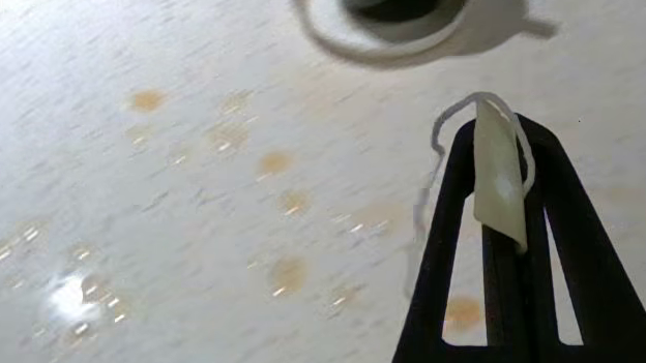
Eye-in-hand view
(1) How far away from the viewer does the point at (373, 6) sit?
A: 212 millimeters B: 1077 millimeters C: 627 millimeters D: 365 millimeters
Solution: D
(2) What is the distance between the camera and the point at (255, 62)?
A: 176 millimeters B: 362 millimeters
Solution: B
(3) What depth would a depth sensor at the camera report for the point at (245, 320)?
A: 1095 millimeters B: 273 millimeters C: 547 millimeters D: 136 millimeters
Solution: B
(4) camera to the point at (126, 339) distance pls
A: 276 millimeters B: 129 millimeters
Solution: A
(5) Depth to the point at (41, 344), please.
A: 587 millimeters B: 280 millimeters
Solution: B
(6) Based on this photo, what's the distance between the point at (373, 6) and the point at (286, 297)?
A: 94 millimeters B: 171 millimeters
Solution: B
